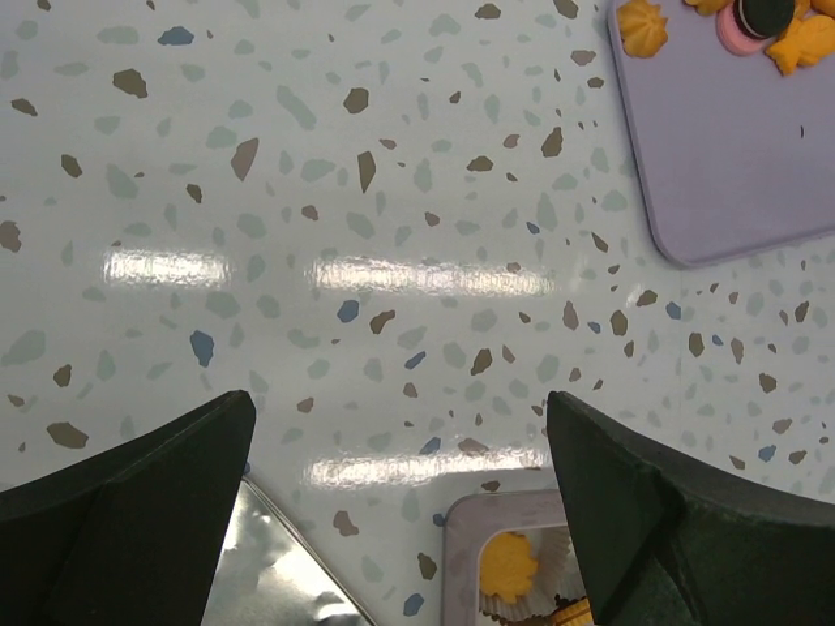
Question: Do you know how far the fingertips are from the pleated paper cup at <549, 541>? A rough figure will do.
Answer: About 24 centimeters

Question: What distance is the pink cookie from the robot's fingertips? A rough figure will do.
Answer: About 42 centimeters

